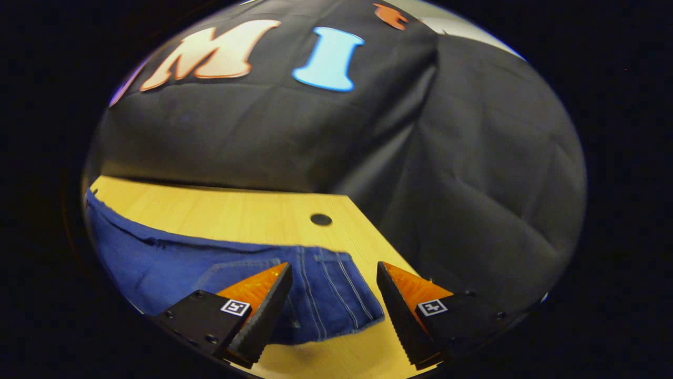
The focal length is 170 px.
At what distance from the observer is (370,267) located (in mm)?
277

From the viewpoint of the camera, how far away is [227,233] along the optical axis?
0.815 feet

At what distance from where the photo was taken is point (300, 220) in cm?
37.3

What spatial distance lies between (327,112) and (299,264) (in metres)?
0.443

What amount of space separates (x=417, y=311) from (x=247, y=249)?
0.254 metres

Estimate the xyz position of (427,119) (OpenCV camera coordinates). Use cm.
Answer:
(39.6, -36.7, 59.5)

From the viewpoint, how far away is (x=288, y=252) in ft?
0.838

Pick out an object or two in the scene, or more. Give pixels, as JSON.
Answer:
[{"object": "jeans", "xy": [173, 258]}]

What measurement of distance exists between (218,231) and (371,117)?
573 millimetres

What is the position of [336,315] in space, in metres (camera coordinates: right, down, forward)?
(-0.001, 0.174, 0.160)

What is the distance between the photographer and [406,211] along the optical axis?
0.700 metres

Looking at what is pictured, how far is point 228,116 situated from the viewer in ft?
1.072

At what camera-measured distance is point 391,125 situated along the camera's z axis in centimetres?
57.9

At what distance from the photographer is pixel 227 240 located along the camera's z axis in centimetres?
23.4

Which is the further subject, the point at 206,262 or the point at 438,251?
the point at 438,251

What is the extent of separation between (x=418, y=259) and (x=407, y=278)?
2.173ft

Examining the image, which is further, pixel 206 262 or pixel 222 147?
pixel 222 147
